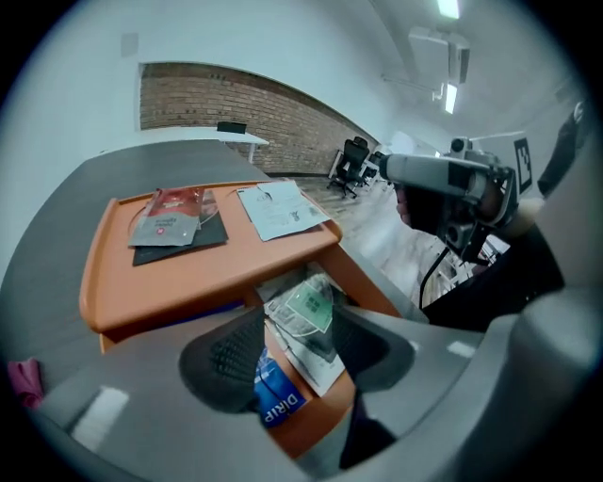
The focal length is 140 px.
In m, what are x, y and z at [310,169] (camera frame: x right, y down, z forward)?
(0.261, -1.396, 2.667)

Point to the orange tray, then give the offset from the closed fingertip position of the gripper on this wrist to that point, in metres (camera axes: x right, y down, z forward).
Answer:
(187,274), offset (-0.086, -0.029, -0.024)

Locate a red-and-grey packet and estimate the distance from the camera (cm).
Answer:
(170, 216), 10.8 cm

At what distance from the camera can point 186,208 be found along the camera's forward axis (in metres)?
0.12

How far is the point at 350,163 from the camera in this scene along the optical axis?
7.143ft

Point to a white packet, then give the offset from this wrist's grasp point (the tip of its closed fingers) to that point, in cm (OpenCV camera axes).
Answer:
(280, 209), offset (-2.8, -8.8, 5.2)

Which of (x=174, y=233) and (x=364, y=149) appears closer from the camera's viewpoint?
(x=174, y=233)

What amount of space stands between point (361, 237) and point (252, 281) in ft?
6.05

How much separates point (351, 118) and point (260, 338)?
3338 mm

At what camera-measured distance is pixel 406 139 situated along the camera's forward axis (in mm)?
3471

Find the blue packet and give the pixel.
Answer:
(276, 396)

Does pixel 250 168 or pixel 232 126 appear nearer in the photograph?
pixel 250 168

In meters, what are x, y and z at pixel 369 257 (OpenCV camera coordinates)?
(0.827, 0.203, 1.518)

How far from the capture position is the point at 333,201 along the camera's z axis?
222.4 centimetres

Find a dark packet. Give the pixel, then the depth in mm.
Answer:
(203, 239), 107 mm

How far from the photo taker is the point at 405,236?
2.27m

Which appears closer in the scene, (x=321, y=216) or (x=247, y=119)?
(x=321, y=216)

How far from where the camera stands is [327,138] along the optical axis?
234.5 centimetres

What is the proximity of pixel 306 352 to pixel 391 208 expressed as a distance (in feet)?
12.77

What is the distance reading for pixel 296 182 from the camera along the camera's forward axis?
2.38 metres

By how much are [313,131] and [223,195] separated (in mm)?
2614

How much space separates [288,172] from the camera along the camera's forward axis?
2402 mm
